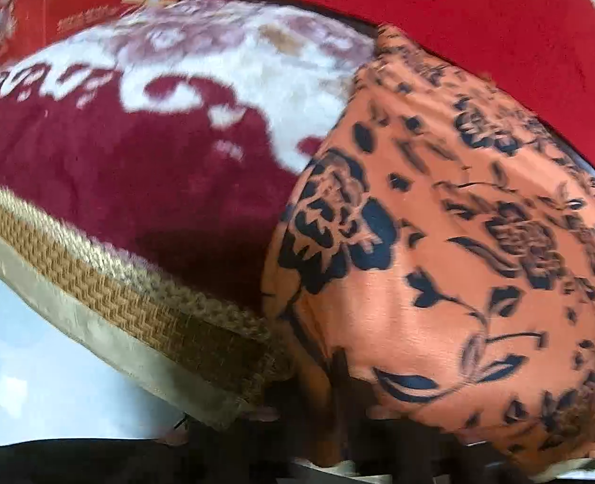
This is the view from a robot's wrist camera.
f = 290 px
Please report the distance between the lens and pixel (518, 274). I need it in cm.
The depth is 14.0 centimeters.
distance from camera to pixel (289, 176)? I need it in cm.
Estimated at 14.3 centimeters.
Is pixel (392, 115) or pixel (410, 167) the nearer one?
That would be pixel (410, 167).
